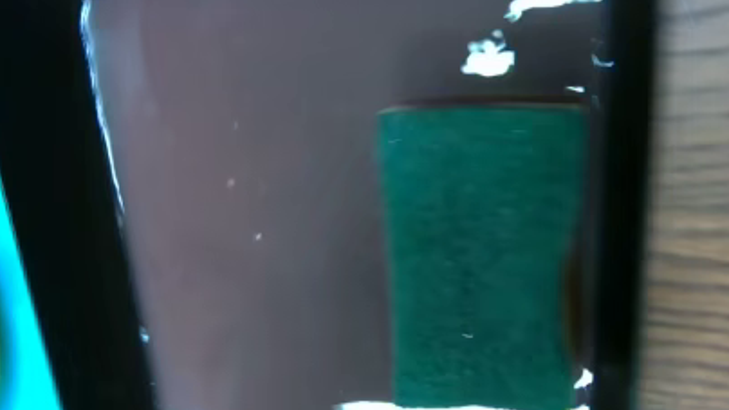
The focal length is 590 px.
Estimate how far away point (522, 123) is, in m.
0.150
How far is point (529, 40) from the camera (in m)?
0.170
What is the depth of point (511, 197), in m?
0.157
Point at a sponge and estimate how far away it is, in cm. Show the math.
Position in the image: (482, 163)
Opposite edges: (388, 258), (567, 258)
Apparent span = 567 − 388 = 179 px
Real span ≈ 5.0 cm
Distance = focal length × real span / apparent span = 590 × 5.0 / 179 = 16.5 cm
